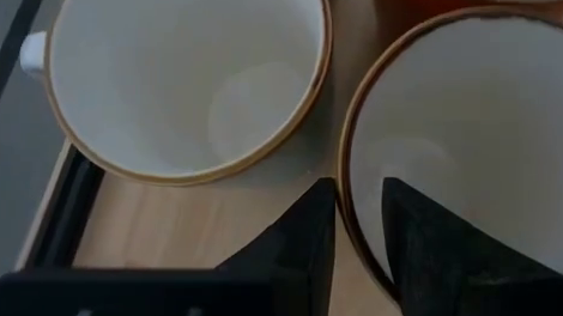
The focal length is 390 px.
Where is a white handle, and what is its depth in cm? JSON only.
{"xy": [32, 48], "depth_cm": 14.7}
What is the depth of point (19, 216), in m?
1.14
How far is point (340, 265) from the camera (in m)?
0.21
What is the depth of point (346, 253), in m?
0.21
